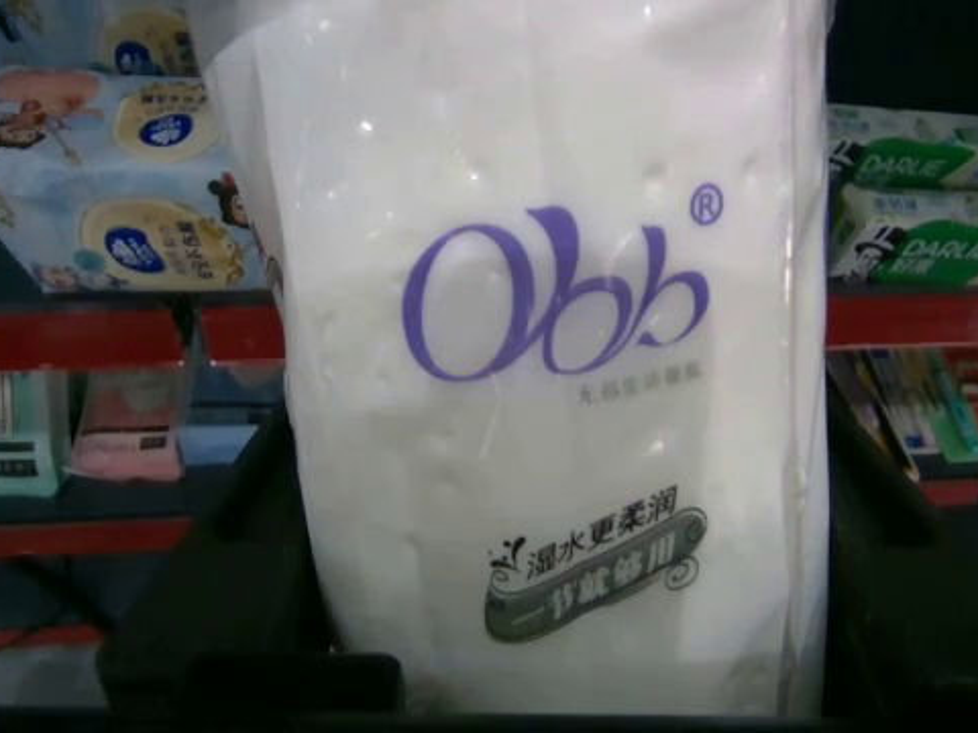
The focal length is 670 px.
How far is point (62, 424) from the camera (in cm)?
73.3
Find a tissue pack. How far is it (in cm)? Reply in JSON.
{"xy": [80, 155], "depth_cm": 30.6}
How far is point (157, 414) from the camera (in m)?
0.748
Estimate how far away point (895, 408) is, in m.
0.828
